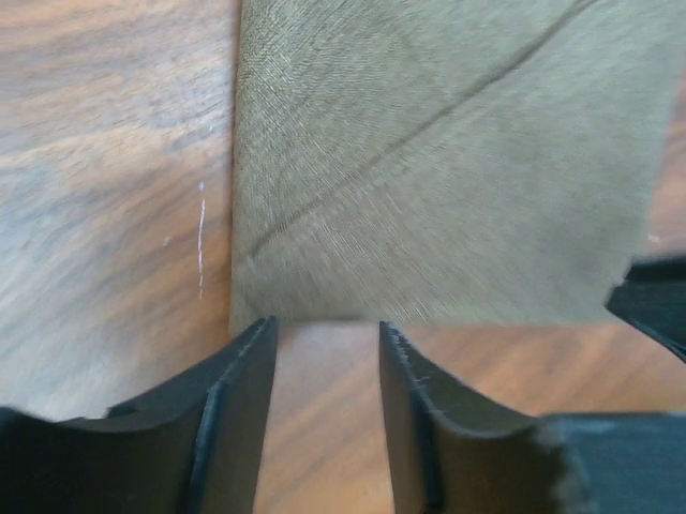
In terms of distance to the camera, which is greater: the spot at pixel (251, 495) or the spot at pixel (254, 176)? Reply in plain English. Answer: The spot at pixel (254, 176) lies farther out.
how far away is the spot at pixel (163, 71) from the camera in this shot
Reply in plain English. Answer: It's roughly 5.8 inches from the lens.
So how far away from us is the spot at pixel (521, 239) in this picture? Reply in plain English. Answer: It's 8.9 inches away.
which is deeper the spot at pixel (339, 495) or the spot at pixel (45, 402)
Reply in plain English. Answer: The spot at pixel (339, 495) is further away.
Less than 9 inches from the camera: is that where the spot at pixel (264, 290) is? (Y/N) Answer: Y.
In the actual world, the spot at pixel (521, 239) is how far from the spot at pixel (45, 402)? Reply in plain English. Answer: About 9.0 inches apart.
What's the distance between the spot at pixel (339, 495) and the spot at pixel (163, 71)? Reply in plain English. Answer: Best guess: 8.2 inches.
